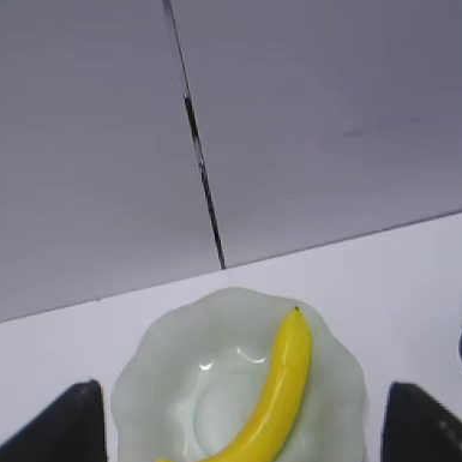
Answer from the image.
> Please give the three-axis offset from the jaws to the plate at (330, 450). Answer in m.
0.081 m right / 0.251 m down / 0.308 m forward
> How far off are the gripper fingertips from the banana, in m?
~0.408 m
